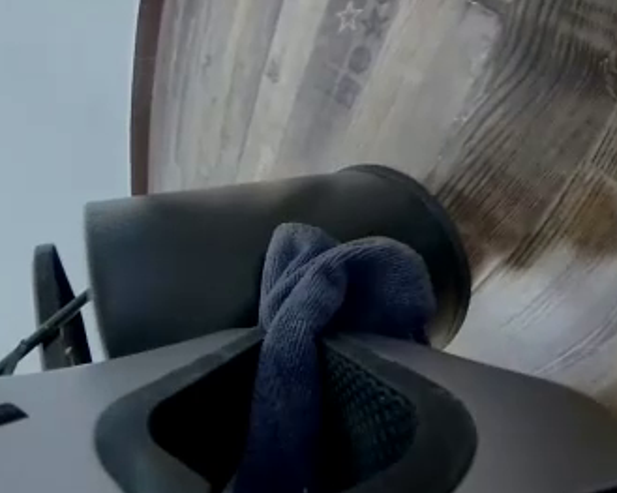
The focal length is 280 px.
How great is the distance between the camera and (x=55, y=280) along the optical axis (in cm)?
46.1

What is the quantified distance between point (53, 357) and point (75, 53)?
0.970 m

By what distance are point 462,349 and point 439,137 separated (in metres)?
0.198

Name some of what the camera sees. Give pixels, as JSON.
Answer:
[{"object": "dark blue cloth", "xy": [331, 285]}]

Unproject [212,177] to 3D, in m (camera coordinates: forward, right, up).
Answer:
(0.603, -0.216, 0.152)

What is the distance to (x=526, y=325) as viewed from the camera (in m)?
0.205

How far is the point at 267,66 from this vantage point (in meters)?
0.370

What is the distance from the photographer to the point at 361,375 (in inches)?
3.25

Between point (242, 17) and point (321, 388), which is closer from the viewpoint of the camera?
point (321, 388)

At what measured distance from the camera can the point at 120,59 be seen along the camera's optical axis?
0.766 m

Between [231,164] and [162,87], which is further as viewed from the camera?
[162,87]

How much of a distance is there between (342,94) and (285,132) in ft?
0.376

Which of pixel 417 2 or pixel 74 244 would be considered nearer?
pixel 417 2

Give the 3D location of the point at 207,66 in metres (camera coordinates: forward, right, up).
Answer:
(0.518, -0.223, 0.390)

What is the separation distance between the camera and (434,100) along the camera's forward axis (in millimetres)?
213

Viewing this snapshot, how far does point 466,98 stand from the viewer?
19.2cm

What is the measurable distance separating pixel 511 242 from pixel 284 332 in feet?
0.646

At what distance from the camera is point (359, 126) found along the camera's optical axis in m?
0.281
